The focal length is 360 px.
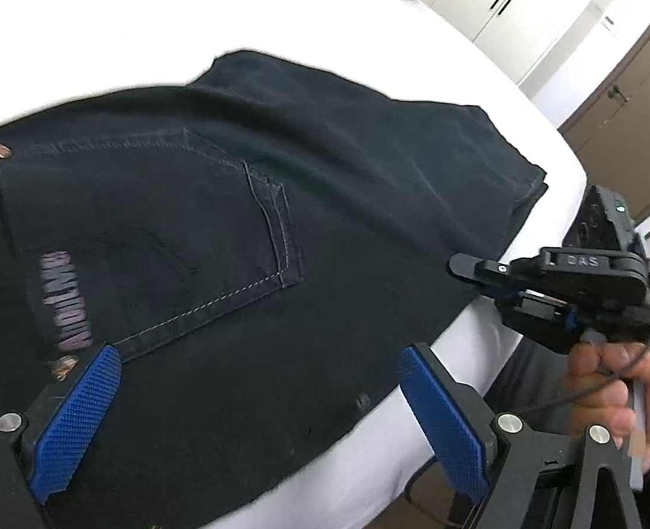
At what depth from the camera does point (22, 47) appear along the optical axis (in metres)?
0.205

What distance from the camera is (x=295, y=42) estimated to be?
42.4cm

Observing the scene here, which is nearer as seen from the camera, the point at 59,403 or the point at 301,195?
the point at 59,403

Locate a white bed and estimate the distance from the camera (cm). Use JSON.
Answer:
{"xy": [152, 17], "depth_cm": 31.4}

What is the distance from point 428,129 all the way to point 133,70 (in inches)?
13.37

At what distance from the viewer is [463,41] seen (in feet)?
3.697

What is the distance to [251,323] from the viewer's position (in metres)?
0.182

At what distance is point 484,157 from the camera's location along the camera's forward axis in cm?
46.5

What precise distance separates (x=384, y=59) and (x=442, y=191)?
0.332m

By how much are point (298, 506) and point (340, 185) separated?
0.213 meters

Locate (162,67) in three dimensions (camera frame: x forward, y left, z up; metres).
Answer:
(0.275, 0.143, 0.181)

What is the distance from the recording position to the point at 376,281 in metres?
0.246

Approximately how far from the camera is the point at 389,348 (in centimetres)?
22.4

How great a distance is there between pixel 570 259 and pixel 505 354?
12.3 cm

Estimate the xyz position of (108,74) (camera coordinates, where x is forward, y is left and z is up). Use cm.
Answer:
(24.0, 17.9, 16.3)

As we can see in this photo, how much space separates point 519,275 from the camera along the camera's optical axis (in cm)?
25.7

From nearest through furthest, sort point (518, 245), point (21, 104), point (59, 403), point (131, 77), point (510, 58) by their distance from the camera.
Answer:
1. point (59, 403)
2. point (21, 104)
3. point (131, 77)
4. point (518, 245)
5. point (510, 58)

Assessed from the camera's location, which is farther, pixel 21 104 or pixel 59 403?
pixel 21 104
